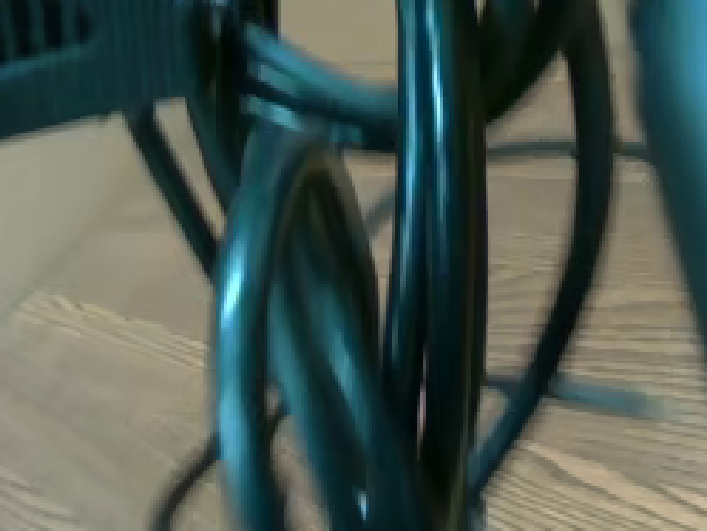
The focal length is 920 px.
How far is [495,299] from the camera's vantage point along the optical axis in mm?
594

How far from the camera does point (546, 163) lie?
2.234 ft

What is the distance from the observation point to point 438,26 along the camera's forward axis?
0.097 m

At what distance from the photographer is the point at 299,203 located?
3.91 inches

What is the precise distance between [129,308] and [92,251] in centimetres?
17.2

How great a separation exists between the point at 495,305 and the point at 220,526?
0.222 meters

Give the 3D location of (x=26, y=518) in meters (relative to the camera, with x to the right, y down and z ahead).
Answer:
(-0.237, 0.186, 0.684)

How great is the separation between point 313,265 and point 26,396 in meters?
0.786

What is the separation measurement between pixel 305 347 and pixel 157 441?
0.597 m

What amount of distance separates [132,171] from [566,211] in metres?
0.603

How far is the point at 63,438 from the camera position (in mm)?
744

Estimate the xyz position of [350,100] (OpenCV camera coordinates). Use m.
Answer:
(0.000, -0.019, 0.112)

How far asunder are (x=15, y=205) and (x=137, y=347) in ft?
0.979

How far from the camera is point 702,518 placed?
0.402 metres

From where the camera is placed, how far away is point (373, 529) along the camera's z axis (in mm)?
105

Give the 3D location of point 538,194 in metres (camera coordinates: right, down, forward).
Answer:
(0.134, -0.050, 0.657)

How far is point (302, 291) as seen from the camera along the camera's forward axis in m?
0.102

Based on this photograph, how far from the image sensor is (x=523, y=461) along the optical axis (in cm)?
48.1
